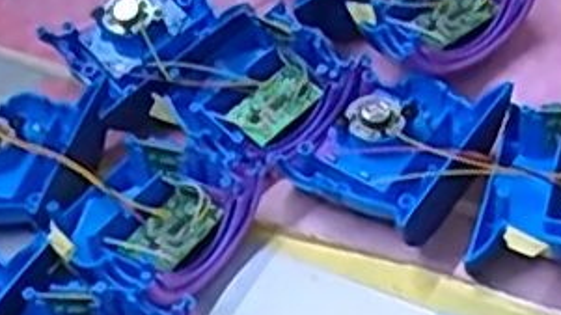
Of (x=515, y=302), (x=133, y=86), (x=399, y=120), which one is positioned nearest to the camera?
(x=515, y=302)

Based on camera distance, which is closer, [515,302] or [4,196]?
[515,302]

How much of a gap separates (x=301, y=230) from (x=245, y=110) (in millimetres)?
77

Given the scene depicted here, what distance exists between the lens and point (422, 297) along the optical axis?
0.457m

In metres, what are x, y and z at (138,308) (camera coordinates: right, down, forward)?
(-0.057, 0.061, 0.445)

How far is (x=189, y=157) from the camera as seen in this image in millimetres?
497

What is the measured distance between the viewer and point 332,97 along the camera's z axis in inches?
20.76

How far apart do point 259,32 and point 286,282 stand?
14.6 centimetres

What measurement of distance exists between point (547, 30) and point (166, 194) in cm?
20.8

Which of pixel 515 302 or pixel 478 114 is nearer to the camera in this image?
pixel 515 302

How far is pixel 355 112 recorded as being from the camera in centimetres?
49.3

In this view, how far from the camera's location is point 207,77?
0.549 m

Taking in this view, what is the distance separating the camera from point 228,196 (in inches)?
19.32

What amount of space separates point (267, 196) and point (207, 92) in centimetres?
6.9

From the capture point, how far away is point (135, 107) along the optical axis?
1.792 ft

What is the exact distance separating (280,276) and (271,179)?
2.10 inches

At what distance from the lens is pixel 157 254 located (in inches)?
18.67

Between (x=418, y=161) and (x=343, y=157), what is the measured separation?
1.46 inches

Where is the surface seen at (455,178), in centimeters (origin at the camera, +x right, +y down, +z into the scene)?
(7.6, 0.9, 46.5)

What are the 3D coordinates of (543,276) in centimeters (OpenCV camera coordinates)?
(11.1, 5.0, 44.9)

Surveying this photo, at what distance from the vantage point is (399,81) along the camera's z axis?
52.4 centimetres

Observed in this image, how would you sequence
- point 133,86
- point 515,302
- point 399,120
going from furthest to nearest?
point 133,86 → point 399,120 → point 515,302
